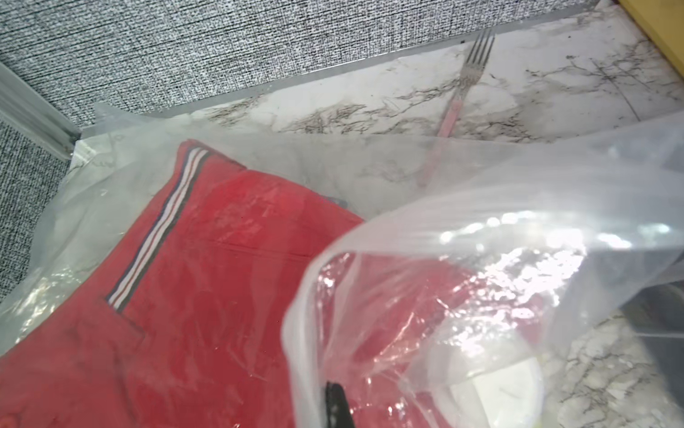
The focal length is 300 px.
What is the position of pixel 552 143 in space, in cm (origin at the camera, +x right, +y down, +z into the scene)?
(22.6, -7.1, 34.9)

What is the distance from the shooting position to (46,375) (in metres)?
0.17

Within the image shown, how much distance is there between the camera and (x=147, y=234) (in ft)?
0.69

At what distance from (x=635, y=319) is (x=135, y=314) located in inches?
15.26

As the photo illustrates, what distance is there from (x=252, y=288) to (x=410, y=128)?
0.27m

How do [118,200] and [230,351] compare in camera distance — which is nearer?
[230,351]

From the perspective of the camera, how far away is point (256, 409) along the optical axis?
0.16 metres

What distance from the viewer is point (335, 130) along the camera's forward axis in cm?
38.4

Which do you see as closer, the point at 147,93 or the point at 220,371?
the point at 220,371

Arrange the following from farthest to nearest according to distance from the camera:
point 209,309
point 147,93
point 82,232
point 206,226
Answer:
point 147,93
point 82,232
point 206,226
point 209,309

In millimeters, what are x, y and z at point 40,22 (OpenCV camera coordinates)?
(-364, -216, 347)

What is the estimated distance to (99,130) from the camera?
423 mm

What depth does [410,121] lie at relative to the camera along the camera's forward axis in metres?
0.38

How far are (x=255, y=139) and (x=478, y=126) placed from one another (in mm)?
269

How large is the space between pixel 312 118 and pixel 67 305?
0.31m

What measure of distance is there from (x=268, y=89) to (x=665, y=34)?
0.48 m

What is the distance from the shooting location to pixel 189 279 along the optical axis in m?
0.19

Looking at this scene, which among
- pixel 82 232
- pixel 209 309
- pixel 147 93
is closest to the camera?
pixel 209 309

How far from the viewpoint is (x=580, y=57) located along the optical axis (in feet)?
1.30

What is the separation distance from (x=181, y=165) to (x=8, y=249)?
0.35 metres

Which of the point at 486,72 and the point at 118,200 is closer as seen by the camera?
the point at 118,200

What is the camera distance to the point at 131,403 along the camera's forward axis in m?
0.16

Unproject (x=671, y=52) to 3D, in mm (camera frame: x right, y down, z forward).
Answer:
(364, -169, 374)
